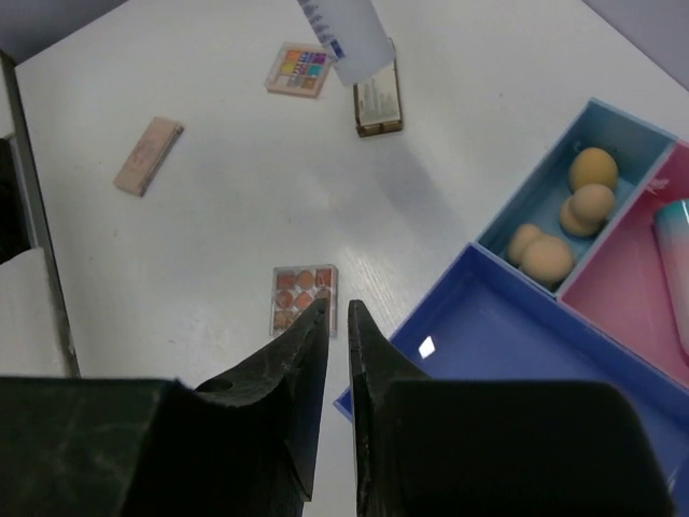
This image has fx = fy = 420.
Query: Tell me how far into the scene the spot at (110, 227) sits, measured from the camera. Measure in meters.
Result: 0.515 meters
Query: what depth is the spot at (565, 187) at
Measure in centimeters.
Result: 40.6 centimeters
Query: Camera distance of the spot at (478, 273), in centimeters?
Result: 37.8 centimeters
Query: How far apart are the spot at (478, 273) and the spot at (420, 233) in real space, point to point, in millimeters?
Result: 77 millimeters
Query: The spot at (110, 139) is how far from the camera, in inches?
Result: 22.3 inches
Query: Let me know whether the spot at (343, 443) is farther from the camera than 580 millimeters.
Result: No
